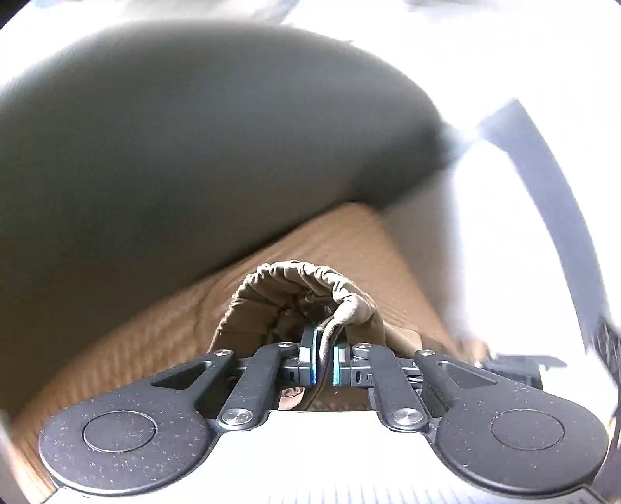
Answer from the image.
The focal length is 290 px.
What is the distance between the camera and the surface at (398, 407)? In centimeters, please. It's 6.0 cm away.
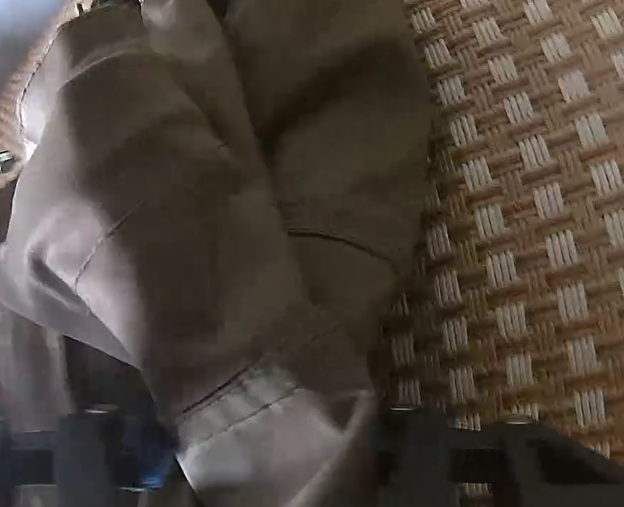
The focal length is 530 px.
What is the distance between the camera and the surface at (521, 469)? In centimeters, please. It's 7.2 cm away.
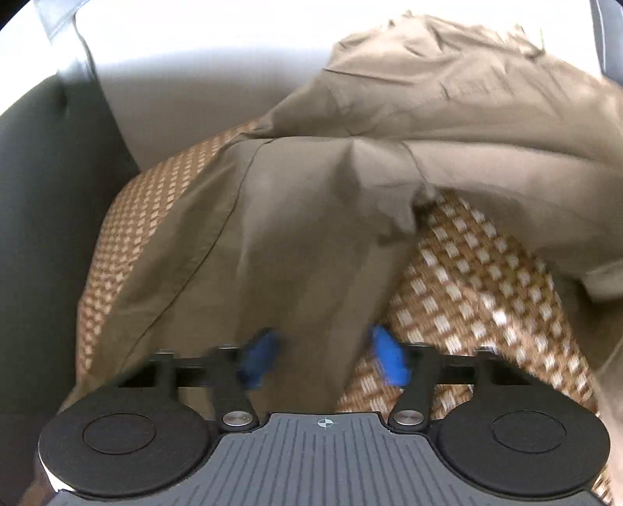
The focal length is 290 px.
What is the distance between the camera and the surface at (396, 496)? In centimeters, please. It's 3.6 cm away.
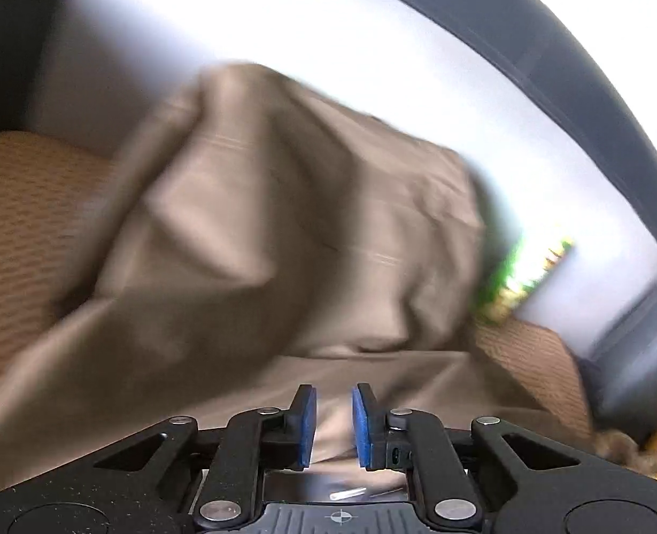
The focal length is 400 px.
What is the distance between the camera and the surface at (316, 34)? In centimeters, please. It's 38.8 cm away.
